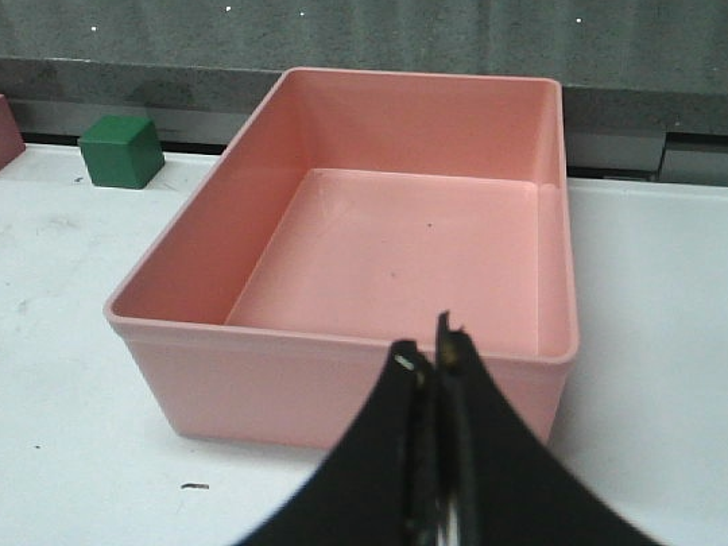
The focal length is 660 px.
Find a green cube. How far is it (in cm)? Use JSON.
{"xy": [120, 148], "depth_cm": 58.6}
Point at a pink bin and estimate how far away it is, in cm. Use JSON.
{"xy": [378, 201], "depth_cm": 58.2}
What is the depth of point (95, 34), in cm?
67.2
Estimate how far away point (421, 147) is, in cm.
59.9
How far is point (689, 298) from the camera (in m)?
0.48
